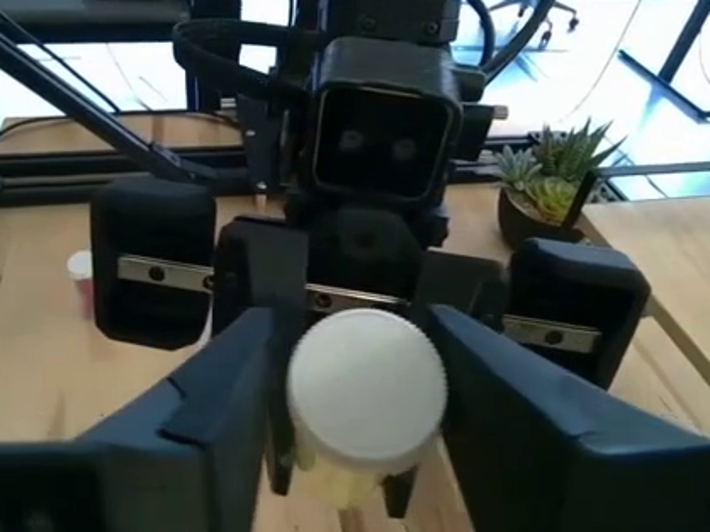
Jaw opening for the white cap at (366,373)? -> 2.5 cm
